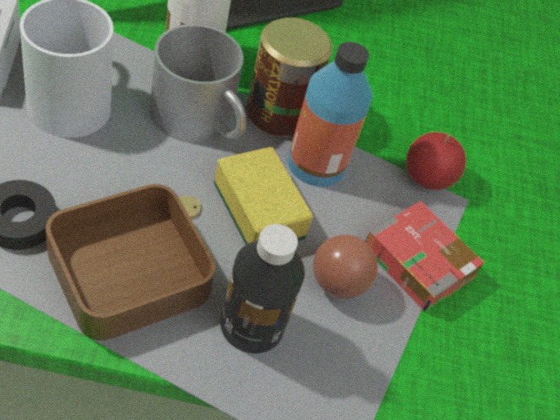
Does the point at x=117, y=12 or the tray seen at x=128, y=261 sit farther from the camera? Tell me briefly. The point at x=117, y=12 sits farther back.
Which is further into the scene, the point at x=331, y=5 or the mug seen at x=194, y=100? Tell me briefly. The farther one is the point at x=331, y=5.
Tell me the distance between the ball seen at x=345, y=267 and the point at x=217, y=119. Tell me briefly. Estimated: 22.4 centimetres.
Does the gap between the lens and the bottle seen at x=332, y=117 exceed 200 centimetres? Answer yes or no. No.
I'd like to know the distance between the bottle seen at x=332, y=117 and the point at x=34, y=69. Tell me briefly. About 28.8 centimetres, straight-line.
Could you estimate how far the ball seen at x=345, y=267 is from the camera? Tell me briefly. I'd estimate 72.1 centimetres.
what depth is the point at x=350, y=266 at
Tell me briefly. Depth: 72.1 centimetres.
